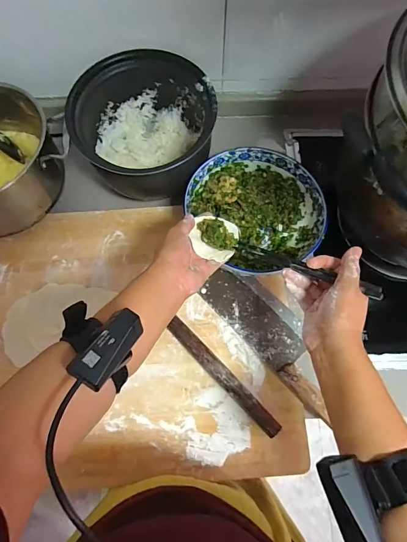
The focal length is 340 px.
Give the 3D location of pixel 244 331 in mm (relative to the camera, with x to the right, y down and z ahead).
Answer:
(67, 99, 551)

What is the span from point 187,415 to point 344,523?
0.273 meters

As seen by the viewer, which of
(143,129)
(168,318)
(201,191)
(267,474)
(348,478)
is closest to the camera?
(348,478)

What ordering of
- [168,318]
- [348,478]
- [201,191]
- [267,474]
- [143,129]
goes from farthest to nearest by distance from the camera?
[143,129] → [201,191] → [267,474] → [168,318] → [348,478]

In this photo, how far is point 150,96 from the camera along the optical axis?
0.651 m

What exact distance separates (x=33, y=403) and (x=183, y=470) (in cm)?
30.4

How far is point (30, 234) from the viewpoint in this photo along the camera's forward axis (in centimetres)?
61.7

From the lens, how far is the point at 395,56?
35.7 cm

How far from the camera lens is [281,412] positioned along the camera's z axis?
1.708 feet

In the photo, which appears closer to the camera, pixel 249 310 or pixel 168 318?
pixel 168 318

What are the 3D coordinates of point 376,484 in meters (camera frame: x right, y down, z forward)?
(0.155, 0.192, 0.306)

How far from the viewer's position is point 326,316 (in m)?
0.367

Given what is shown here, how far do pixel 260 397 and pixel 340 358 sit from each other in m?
0.212

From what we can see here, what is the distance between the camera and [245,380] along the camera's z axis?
537mm

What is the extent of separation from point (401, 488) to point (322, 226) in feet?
1.189

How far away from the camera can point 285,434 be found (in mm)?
508

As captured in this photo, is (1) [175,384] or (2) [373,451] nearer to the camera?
(2) [373,451]

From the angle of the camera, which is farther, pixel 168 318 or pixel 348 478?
pixel 168 318

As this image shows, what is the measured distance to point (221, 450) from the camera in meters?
0.508

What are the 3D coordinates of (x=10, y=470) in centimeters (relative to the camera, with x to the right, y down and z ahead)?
(-14.3, 14.8, 25.2)

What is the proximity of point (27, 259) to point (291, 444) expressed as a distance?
21.05 inches

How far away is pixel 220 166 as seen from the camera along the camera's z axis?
59.5 cm

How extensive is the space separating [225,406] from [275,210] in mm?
331
